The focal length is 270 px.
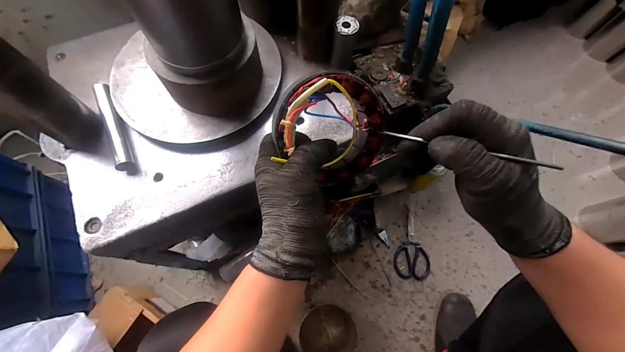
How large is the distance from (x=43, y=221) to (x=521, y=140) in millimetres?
960

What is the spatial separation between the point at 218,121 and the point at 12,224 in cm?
58.1

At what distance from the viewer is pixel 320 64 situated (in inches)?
18.60

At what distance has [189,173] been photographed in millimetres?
401

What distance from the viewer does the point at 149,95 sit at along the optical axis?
42.1cm

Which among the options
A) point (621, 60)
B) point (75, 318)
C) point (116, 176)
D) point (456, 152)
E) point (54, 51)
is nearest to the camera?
point (456, 152)

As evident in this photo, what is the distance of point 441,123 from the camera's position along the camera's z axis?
0.24 meters

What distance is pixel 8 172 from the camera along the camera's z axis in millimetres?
634

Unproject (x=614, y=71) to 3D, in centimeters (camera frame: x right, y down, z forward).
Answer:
(113.0, -39.2, 103.7)

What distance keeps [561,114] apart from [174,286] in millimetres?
1559

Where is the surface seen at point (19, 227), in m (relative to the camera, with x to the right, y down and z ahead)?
(-0.656, 0.116, 0.610)

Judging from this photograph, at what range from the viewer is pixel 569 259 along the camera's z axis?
0.794ft

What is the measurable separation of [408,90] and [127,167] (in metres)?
0.52

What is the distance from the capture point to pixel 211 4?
300 millimetres

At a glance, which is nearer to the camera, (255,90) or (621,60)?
(255,90)

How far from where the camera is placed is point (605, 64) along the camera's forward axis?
3.452 feet

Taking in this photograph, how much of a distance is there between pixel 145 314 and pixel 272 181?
1.878 ft

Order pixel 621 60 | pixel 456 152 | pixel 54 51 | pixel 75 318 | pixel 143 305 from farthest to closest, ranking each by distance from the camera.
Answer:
1. pixel 621 60
2. pixel 143 305
3. pixel 75 318
4. pixel 54 51
5. pixel 456 152

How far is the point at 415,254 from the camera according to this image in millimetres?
790

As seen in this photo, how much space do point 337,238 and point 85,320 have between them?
566 mm

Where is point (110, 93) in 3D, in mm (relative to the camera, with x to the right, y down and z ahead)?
(-310, -125, 420)

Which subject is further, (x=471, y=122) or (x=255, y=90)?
(x=255, y=90)

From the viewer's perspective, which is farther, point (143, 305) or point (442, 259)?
point (442, 259)
